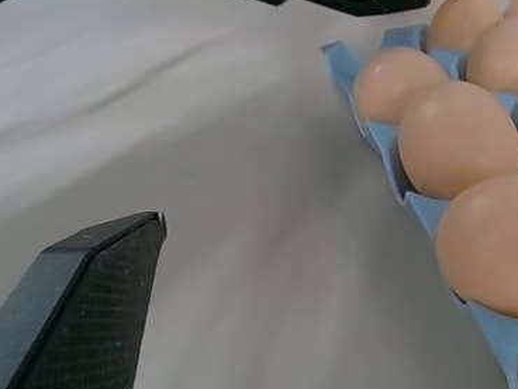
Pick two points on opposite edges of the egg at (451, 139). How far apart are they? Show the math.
Actual span: about 3.9 cm
Edges: (401, 159), (510, 116)
Span in the image = sqrt((510 - 401)^2 + (159 - 116)^2) = 117 px
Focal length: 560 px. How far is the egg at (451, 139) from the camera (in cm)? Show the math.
Distance from the camera = focal length * actual span / span in the image = 560 * 3.9 / 117 = 18.7 cm
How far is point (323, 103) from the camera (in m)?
0.289
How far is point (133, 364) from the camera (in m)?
0.087
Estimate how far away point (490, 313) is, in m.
0.143
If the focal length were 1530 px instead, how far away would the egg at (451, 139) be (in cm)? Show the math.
Distance from the camera = focal length * actual span / span in the image = 1530 * 3.9 / 117 = 51.0 cm
